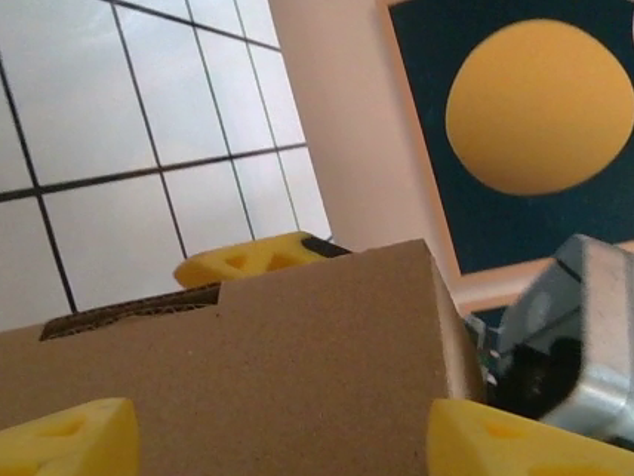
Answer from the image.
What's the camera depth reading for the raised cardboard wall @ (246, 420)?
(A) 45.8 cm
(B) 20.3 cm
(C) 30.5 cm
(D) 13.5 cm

(D)

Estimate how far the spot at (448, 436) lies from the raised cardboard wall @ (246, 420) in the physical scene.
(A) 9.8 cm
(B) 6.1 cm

(B)

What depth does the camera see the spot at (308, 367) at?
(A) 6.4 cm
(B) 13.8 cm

(B)

